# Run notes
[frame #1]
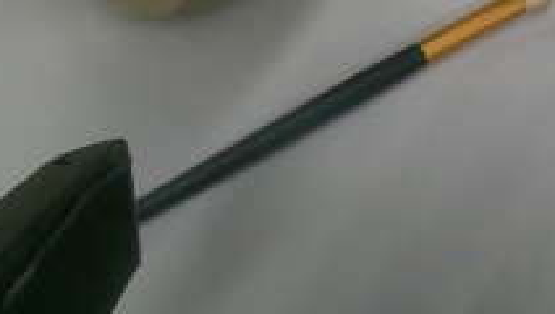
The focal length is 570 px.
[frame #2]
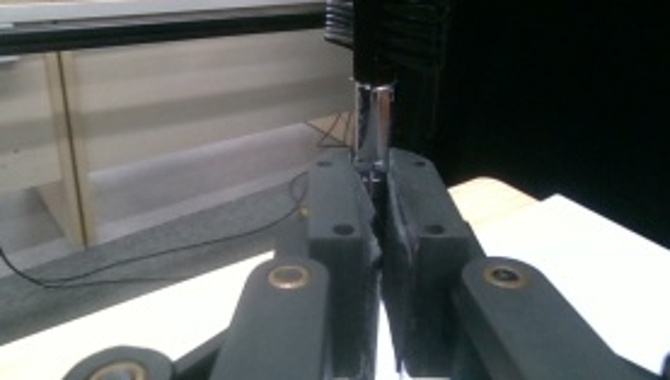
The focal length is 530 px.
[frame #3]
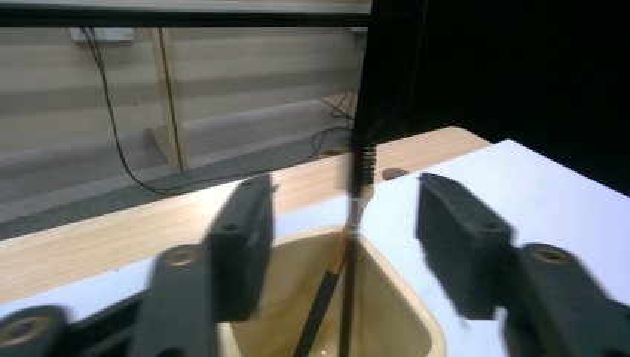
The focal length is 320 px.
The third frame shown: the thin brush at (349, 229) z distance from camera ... 6.5 in
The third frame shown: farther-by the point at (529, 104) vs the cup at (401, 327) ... 37.1 in
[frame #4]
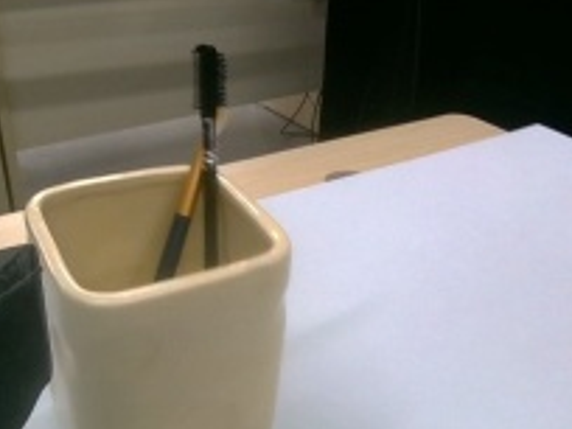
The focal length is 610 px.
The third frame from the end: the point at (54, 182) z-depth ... 56.6 in
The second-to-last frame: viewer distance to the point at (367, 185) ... 6.3 in
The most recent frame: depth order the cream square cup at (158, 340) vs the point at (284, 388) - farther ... the point at (284, 388)
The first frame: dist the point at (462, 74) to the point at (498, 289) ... 2.4 in
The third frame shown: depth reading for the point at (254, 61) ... 56.2 in
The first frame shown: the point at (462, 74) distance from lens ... 6.4 in
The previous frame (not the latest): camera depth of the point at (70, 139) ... 45.1 in
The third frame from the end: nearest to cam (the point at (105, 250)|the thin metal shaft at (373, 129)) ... the thin metal shaft at (373, 129)
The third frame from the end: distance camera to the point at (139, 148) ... 59.2 in
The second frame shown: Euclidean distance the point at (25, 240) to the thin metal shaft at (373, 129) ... 66.6 in
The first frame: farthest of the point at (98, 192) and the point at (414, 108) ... the point at (414, 108)
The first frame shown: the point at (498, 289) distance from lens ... 6.1 in
